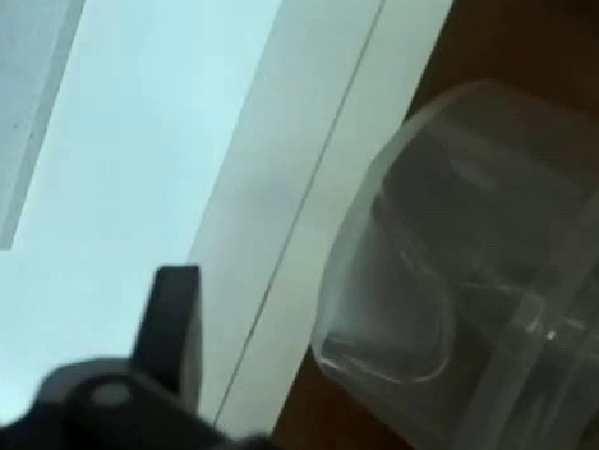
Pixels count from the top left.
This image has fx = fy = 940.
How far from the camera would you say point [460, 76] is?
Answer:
It's roughly 26.7 cm from the lens.
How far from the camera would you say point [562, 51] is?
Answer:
It's roughly 31.5 cm from the lens.
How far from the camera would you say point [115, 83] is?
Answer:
It's roughly 73.0 cm from the lens.
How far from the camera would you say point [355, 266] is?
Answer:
It's roughly 24.7 cm from the lens.
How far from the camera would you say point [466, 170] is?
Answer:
It's roughly 23.4 cm from the lens.
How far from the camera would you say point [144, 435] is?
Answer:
It's roughly 10.6 cm from the lens.
